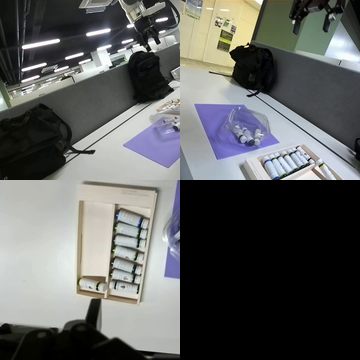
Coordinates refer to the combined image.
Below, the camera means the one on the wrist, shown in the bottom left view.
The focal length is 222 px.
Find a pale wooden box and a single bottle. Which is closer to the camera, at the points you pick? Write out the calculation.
Pale wooden box: at (103, 194), depth ≈ 51.6 cm
Single bottle: at (89, 284), depth ≈ 58.4 cm
Compare the depths: 51.6 < 58.4
Closer to the camera: pale wooden box
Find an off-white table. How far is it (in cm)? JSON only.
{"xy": [40, 251], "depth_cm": 61.8}
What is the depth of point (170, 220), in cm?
52.5
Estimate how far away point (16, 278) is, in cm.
66.2
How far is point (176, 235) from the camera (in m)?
0.52
